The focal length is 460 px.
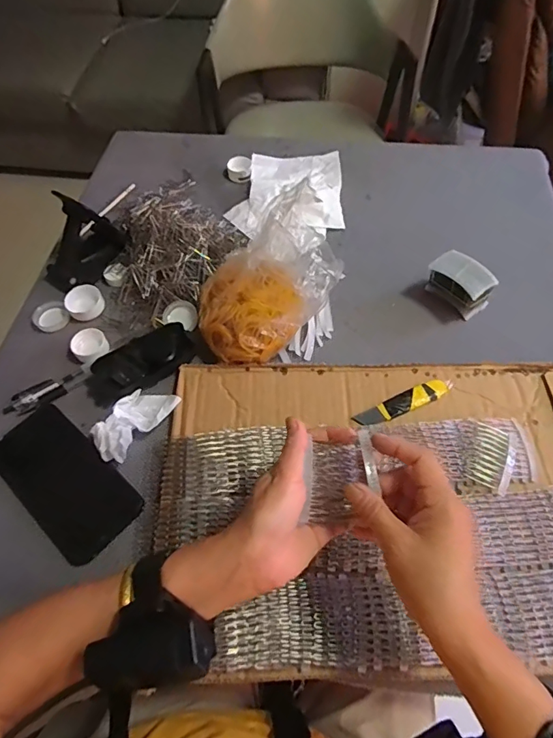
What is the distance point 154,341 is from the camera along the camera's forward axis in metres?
0.52

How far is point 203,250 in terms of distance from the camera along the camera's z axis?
57.0cm

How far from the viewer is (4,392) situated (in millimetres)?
509

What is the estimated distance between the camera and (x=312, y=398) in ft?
1.61

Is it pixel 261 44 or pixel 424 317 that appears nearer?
pixel 424 317

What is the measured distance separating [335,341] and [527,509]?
0.26m

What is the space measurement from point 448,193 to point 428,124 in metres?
1.31

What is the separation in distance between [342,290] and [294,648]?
1.295 ft

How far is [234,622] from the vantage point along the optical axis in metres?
0.36

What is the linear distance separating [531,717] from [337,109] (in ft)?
5.11

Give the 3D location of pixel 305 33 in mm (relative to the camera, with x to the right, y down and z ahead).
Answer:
(79, -909, 1243)

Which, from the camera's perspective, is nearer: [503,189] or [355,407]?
[355,407]

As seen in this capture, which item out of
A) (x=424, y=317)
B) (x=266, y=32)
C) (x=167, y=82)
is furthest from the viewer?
(x=167, y=82)

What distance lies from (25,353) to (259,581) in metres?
0.40

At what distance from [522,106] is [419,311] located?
746mm

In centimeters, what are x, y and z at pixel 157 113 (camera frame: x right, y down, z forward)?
(-45.6, -98.0, 175.7)

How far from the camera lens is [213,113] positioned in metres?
1.22

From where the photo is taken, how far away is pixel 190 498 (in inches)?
16.65

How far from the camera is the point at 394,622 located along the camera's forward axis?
36.7 centimetres

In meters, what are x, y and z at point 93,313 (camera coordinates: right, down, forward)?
(-0.223, -0.067, 0.558)

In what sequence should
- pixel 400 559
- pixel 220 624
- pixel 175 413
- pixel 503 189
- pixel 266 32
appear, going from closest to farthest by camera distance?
1. pixel 400 559
2. pixel 220 624
3. pixel 175 413
4. pixel 503 189
5. pixel 266 32

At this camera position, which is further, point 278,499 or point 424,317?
point 424,317

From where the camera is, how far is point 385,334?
1.807 feet
